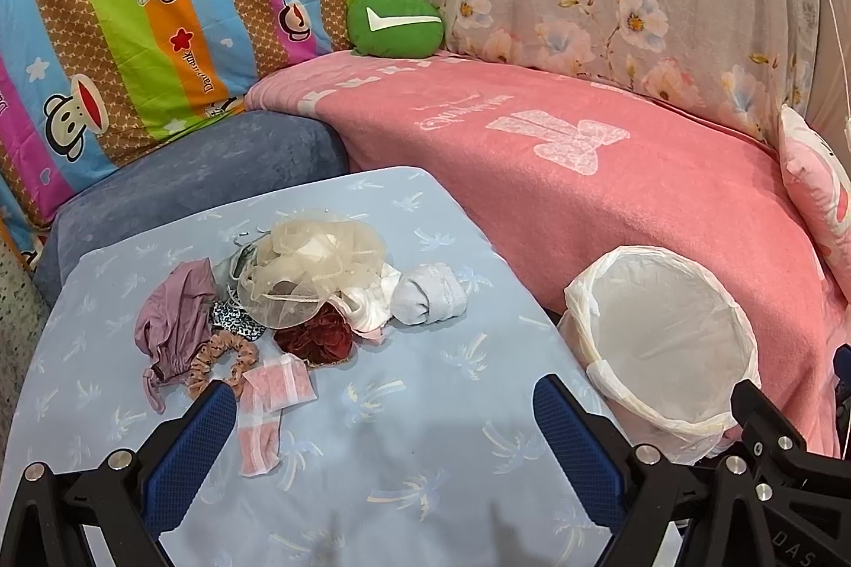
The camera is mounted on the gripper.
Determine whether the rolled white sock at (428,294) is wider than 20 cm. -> No.
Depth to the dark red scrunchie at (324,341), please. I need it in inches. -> Around 11.6 in.
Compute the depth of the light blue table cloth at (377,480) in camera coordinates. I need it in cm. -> Around 23.4 cm.
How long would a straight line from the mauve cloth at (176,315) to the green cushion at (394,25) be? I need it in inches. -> Around 47.4 in.
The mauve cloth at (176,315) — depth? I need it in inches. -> Around 11.8 in.
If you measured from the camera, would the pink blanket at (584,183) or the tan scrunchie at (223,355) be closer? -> The tan scrunchie.
